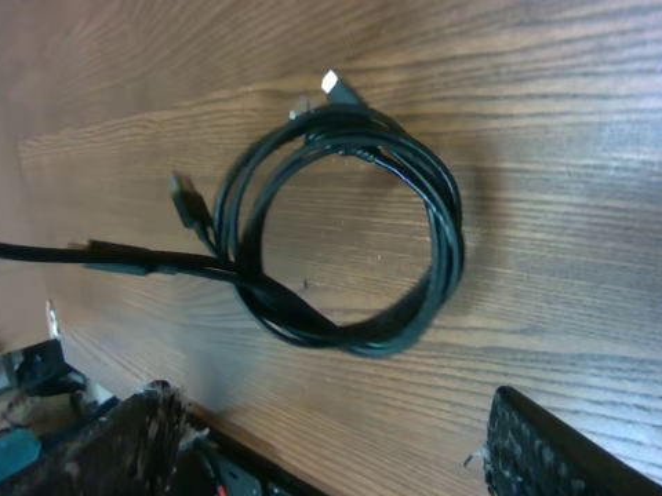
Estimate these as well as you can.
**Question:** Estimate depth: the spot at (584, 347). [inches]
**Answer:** 9.3 in

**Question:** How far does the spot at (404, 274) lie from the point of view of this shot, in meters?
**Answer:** 0.305 m

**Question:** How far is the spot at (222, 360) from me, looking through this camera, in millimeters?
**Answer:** 491 mm

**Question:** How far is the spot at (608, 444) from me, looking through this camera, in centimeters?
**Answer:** 23.9 cm

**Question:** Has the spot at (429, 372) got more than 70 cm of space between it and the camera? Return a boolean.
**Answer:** false

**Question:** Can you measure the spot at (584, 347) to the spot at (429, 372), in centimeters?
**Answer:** 10.4 cm

